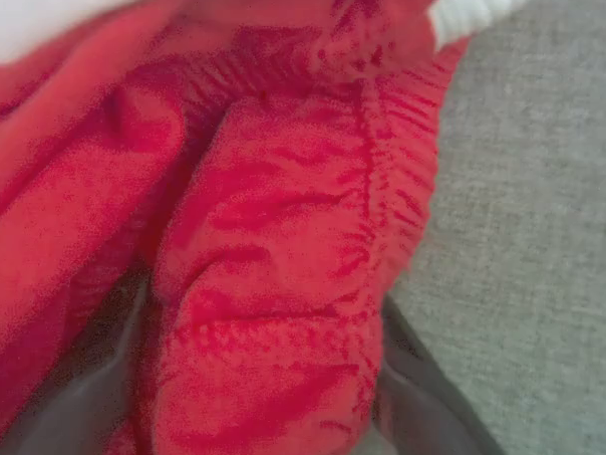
| camera depth of the surface at (311, 235) | 85 millimeters |
| range to the surface at (476, 231) | 96 millimeters |
| the surface at (399, 242) distance from viewpoint | 92 millimeters |
